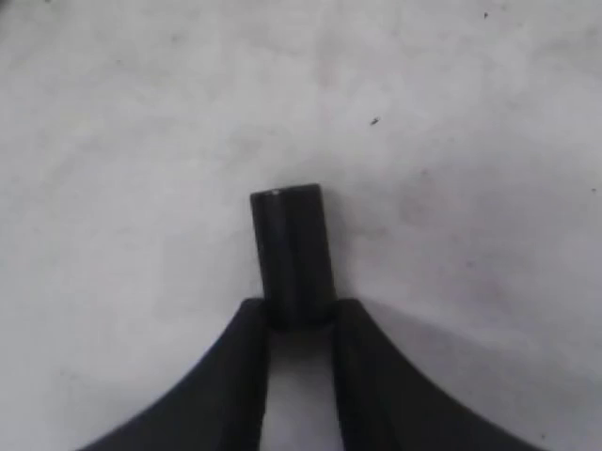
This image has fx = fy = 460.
**Can you see a white tabletop? Answer yes or no.**
Yes

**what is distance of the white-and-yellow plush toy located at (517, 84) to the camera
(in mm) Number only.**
Not in the image

**is the point at (457, 283) closer than 300 millimetres to the camera
Answer yes or no.**
Yes

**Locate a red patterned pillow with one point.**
Not in view

**distance camera the point at (335, 360)
(in mm) Number only.**
111

